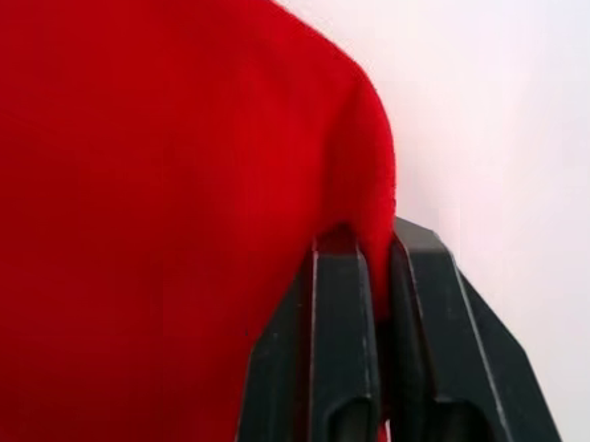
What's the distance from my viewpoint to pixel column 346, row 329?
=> Around 62 mm
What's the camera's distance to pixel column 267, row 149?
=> Around 104 mm
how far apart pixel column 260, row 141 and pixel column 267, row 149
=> Around 2 mm
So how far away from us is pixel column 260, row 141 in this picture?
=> Around 104 mm
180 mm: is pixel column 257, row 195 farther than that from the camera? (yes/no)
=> No
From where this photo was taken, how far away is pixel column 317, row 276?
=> Around 68 mm
